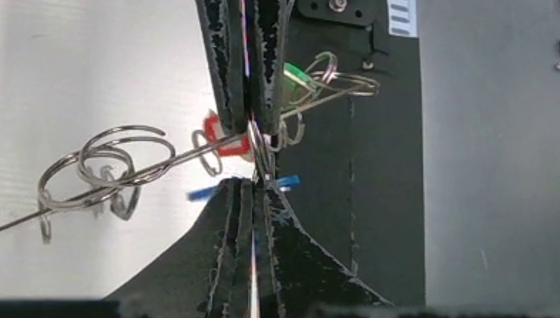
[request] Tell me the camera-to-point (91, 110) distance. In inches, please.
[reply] 16.1 in
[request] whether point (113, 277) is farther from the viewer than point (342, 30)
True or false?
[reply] false
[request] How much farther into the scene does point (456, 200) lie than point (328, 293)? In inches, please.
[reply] 17.4 in
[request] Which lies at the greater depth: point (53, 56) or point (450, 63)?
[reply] point (450, 63)
